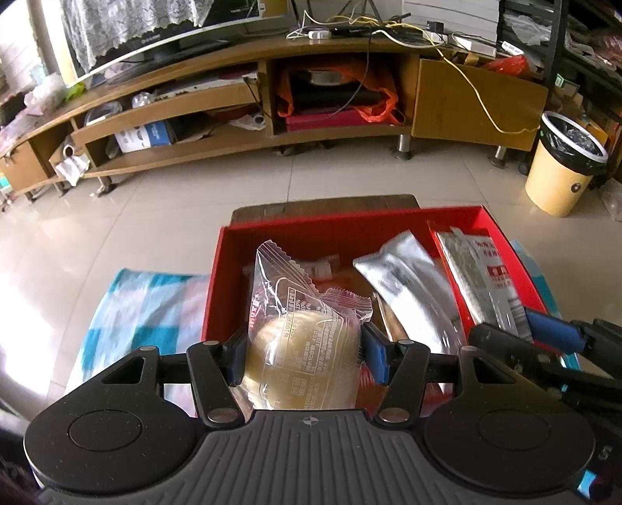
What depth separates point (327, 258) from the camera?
306 millimetres

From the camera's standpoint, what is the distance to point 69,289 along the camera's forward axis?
658 mm

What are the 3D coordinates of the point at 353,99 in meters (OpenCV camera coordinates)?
(0.119, -0.454, 0.708)

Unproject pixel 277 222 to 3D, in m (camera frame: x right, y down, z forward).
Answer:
(-0.032, -0.039, 0.277)

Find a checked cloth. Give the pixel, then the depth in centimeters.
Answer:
(136, 311), 28.6 centimeters

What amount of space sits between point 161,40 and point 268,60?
423 mm

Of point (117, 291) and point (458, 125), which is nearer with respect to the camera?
point (117, 291)

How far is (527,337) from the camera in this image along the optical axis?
0.426 feet

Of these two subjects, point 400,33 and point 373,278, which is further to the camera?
point 400,33

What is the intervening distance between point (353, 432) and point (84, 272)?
37.31 inches

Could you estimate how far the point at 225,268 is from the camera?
258 mm

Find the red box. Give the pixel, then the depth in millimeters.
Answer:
(218, 272), 241 millimeters

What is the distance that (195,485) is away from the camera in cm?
3.8

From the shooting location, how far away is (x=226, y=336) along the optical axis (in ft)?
0.75

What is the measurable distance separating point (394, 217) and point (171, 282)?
0.848ft

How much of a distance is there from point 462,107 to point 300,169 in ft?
1.69

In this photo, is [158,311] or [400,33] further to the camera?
[400,33]

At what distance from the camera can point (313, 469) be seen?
1.72 inches

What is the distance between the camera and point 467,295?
5.57 inches

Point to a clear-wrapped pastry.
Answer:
(303, 357)
